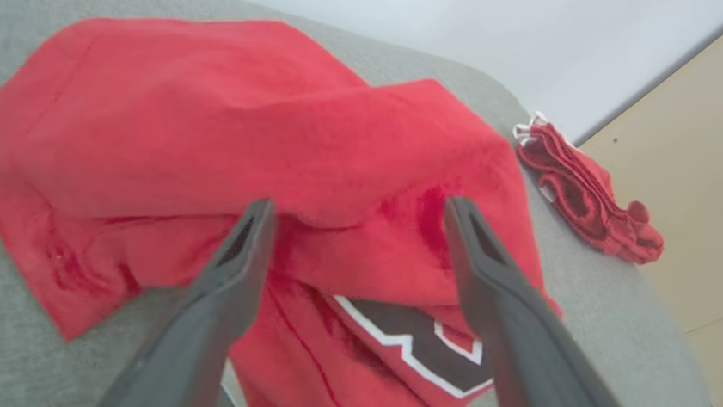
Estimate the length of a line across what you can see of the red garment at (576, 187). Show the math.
Real size ≈ 19.2 cm
Opposite edges: (516, 132), (654, 260)
Size in pixels = √((654 - 516)² + (260 - 132)²) = 188 px
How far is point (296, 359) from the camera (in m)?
0.119
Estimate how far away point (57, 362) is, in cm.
12.7
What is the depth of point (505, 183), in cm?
14.2
